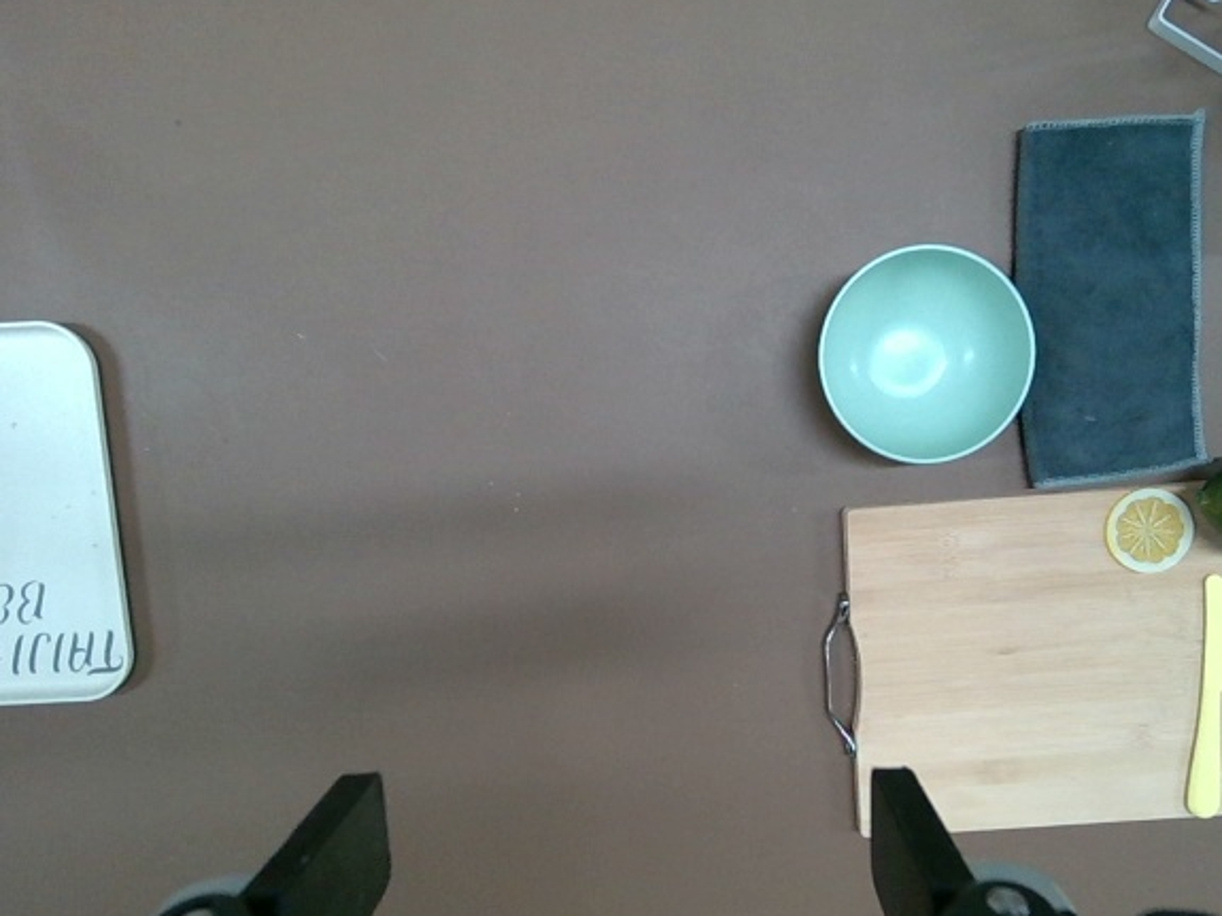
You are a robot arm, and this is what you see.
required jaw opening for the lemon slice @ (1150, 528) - 2.3 in
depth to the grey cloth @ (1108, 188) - 21.2 in
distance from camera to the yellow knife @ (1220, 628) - 22.1 in
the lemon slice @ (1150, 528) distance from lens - 21.8 in
